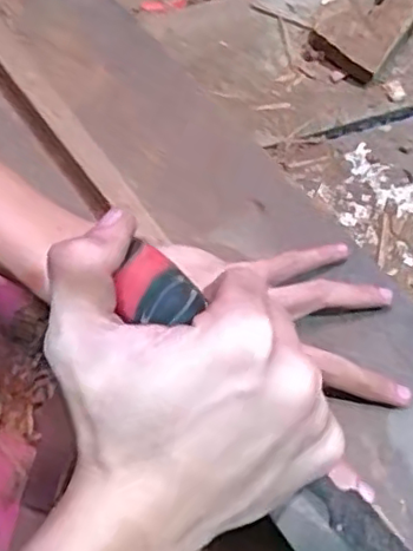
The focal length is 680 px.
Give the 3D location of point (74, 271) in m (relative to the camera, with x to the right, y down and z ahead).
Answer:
(-0.042, -0.002, 0.225)

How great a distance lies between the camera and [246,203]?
0.427m

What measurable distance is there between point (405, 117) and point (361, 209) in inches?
3.71

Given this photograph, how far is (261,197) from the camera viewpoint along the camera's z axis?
0.425 metres

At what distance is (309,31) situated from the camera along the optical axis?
0.547 metres

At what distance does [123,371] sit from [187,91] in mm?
270

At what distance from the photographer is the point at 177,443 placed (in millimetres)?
236

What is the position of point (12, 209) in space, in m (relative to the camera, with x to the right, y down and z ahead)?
(-0.093, -0.033, 0.337)

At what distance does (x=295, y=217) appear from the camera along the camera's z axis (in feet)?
1.376

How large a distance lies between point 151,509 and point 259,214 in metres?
0.223

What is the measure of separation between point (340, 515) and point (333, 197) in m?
0.269

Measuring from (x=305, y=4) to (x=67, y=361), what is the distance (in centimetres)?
44.2

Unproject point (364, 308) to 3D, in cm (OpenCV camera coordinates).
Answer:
(9.4, 1.9, 39.9)

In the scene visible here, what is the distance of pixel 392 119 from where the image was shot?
536 millimetres

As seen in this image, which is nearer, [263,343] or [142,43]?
[263,343]

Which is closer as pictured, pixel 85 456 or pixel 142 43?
pixel 85 456

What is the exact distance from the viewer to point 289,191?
0.425 metres

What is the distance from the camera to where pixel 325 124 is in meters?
0.534

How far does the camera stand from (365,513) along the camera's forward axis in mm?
314

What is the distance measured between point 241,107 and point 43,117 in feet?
0.570
